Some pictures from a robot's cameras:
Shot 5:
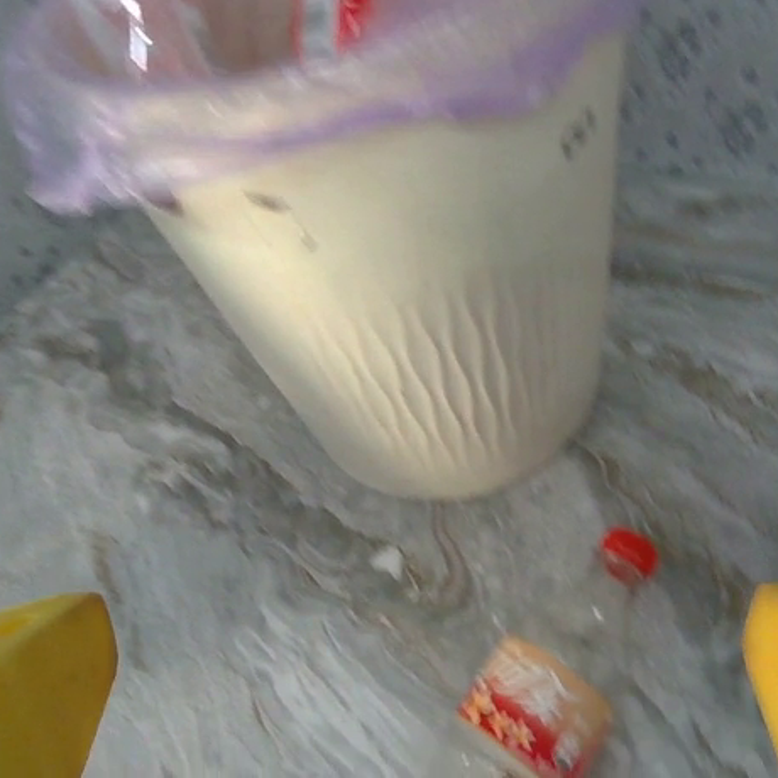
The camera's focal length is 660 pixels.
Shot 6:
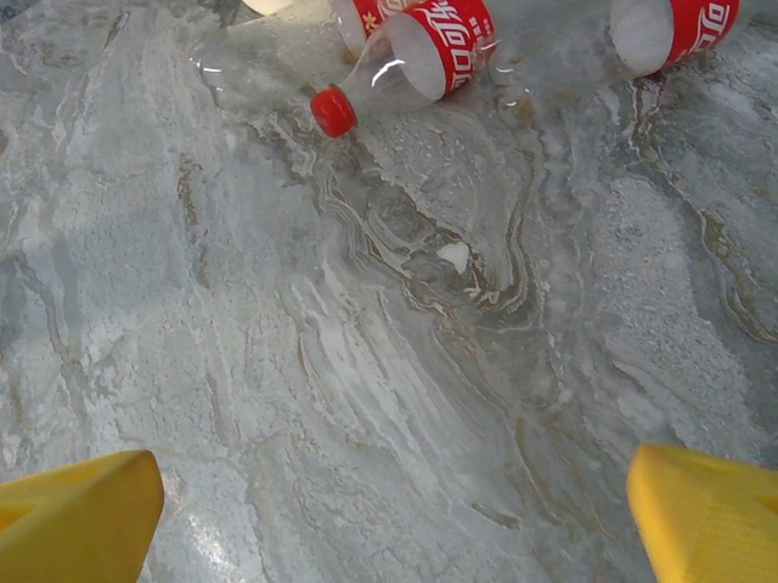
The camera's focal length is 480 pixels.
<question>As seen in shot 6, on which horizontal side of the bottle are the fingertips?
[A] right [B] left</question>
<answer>[B] left</answer>
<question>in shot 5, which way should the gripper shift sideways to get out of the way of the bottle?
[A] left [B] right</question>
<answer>[A] left</answer>
